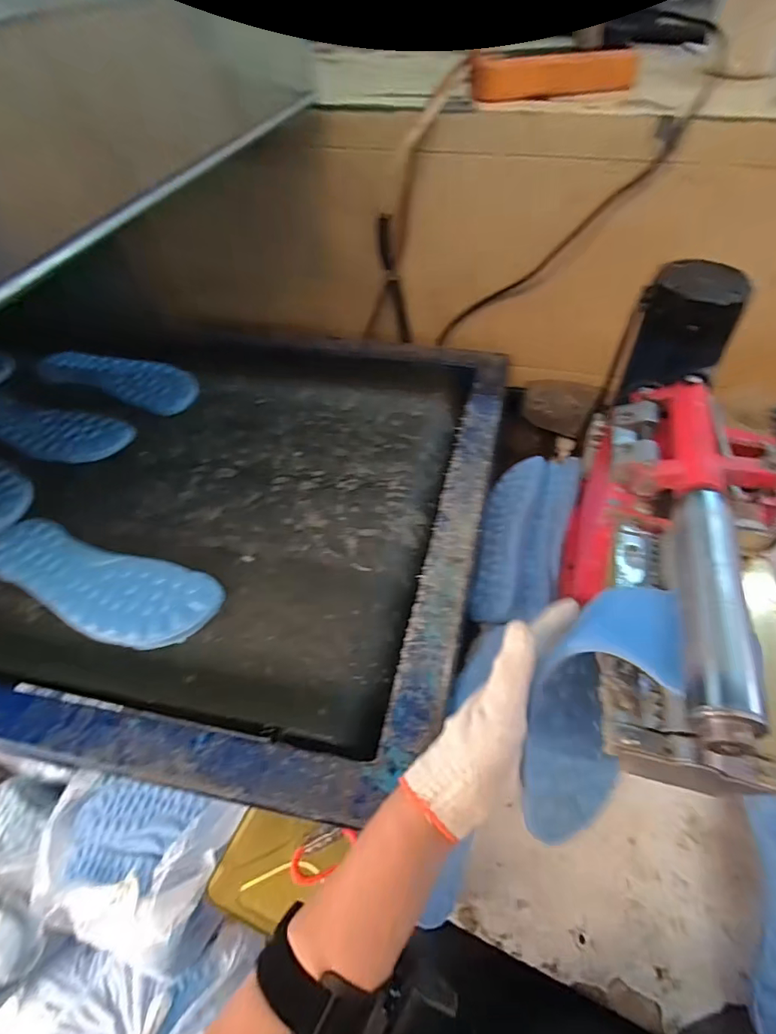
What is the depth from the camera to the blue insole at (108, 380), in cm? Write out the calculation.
Opposite edges: (46, 356), (196, 401)
Actual span parallel to the image plane ~ 22.3 cm
Span in the image = sqrt((196 - 46)**2 + (401 - 356)**2) = 157 px
Focal length ~ 470 px
Distance = focal length * actual span / span in the image = 470 * 22.3 / 157 = 66.8 cm
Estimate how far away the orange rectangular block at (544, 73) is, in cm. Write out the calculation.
Opposite edges: (469, 78), (637, 72)
Actual span parallel to the image plane ~ 18.1 cm
Span in the image = sqrt((637 - 469)**2 + (78 - 72)**2) = 168 px
Distance = focal length * actual span / span in the image = 470 * 18.1 / 168 = 50.6 cm
